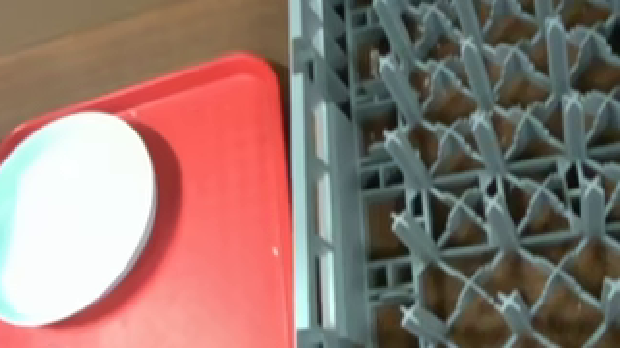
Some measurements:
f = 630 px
**How far does the camera sit from the spot at pixel (323, 240)? (Unit: metres) Just the number.**
0.381

**How far does the camera sit from the spot at pixel (188, 87)? (Unit: metres) Just the number.**
0.565

**How far does the camera sit from the spot at pixel (485, 8)? (Unit: metres) Just the number.**
0.451

**How far does the camera sit from the spot at pixel (248, 240)? (Unit: metres) Just the number.**
0.485

**How far does the camera sit from the spot at pixel (149, 292)? (Unit: metres) Just the number.**
0.504

**How far does the camera sit from the spot at pixel (209, 130)? (Unit: metres) Just the number.**
0.541

**How far does the spot at pixel (323, 159) lie from the point of view of this shot? (Unit: metres) Just the number.**
0.405

